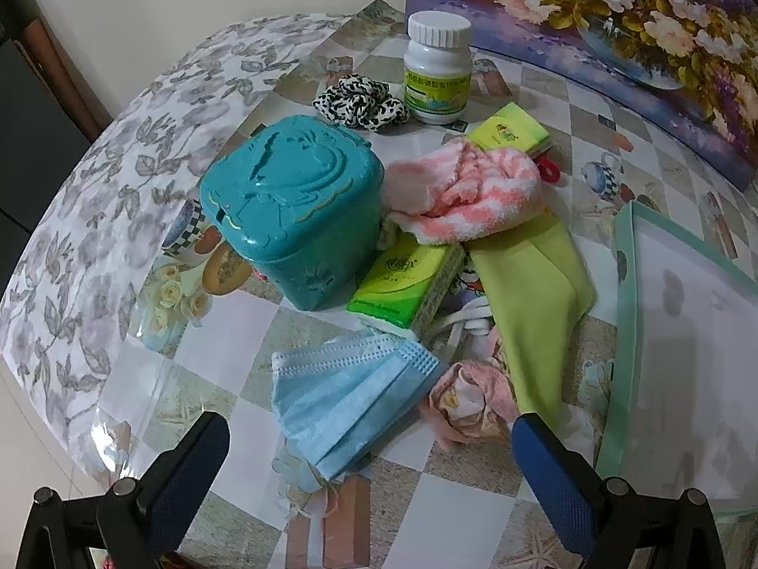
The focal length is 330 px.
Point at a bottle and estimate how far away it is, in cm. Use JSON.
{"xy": [437, 59], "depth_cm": 19.7}
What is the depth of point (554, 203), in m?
0.23
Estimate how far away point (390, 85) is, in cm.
28.9
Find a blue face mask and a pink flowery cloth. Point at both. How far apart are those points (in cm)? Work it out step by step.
Blue face mask: pixel (337, 393), depth ≈ 17.4 cm
Pink flowery cloth: pixel (461, 192), depth ≈ 17.0 cm
Difference across the image ≈ 12.9 cm
Depth difference = 17.4 - 17.0 = 0.4 cm
Straight-line distance = √(difference across the image² + depth difference²) = √(12.9² + 0.4²) = 12.9 cm
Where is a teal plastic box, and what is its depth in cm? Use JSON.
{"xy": [295, 200], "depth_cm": 13.8}
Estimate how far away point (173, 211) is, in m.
0.25
